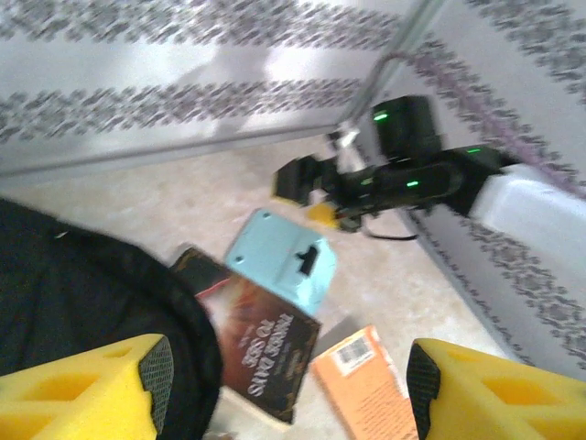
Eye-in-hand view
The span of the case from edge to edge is 15cm.
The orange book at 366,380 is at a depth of 45cm.
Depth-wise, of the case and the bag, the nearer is the bag.
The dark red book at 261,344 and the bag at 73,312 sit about 21cm from each other.
